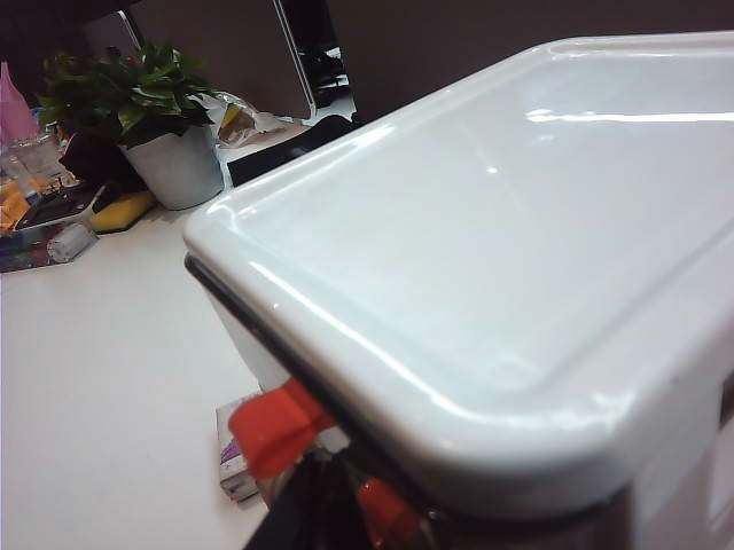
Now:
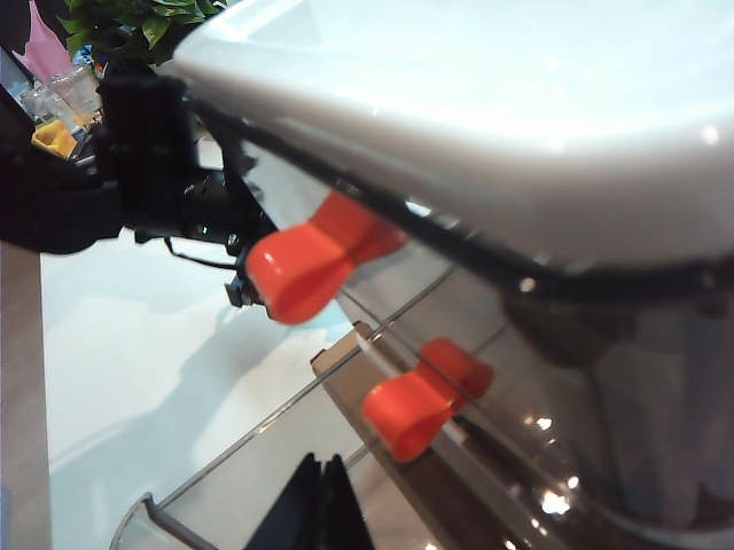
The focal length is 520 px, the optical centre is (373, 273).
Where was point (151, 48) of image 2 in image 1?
[124, 133]
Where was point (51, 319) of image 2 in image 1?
out of view
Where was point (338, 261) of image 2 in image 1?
[305, 427]
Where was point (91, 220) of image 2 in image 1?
moved
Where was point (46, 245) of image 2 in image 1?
moved
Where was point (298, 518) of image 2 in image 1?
on the gripper
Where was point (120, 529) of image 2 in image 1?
out of view
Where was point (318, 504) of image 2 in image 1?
on the gripper
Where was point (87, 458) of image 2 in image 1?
out of view
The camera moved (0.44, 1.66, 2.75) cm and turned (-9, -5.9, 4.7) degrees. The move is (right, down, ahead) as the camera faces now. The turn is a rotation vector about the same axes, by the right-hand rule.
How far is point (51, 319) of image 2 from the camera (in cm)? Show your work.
Same point in image 1: out of view, so can't triangulate
Depth by eye ≈ 62.8 cm
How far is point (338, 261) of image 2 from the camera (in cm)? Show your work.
Same point in image 1: (305, 427)
Lens distortion: small
Corrected for the turn = (305, 427) rotated by (9, 5.9, -4.7) degrees = (369, 343)
Shift in y = 343 − 261 = 82 px
Pixels from centre = 343 − 273 = 70 px
Depth = (focal length × move down − pixels from centre × move ahead) / shift = (520 × 1.66 − 70 × 2.75) / 82 = (863.2 − 192.5) / 82 = 670.7 / 82 = 8.2 cm
